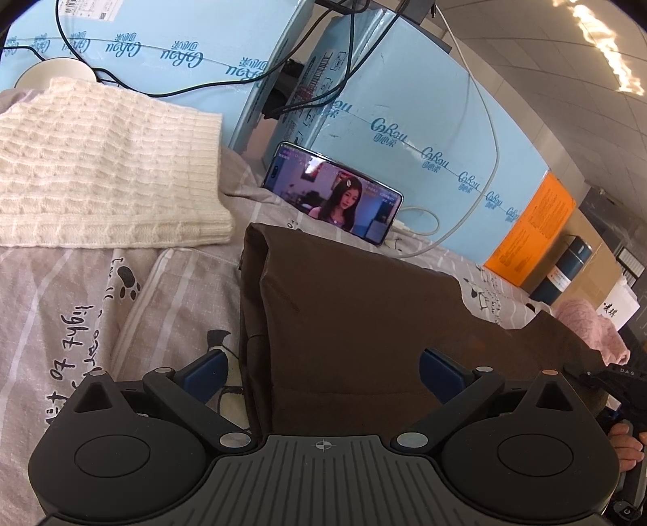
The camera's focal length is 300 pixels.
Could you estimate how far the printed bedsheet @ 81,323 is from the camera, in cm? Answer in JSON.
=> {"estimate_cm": 11}
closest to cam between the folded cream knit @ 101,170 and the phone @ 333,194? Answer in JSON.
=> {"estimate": "folded cream knit"}
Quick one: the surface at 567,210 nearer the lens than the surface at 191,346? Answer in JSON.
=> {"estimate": false}
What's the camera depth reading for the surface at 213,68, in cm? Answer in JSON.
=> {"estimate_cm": 25}
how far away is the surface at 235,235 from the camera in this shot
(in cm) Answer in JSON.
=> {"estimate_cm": 24}
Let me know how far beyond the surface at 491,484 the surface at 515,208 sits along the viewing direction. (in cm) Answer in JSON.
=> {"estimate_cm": 45}
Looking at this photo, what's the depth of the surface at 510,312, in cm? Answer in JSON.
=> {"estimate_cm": 40}
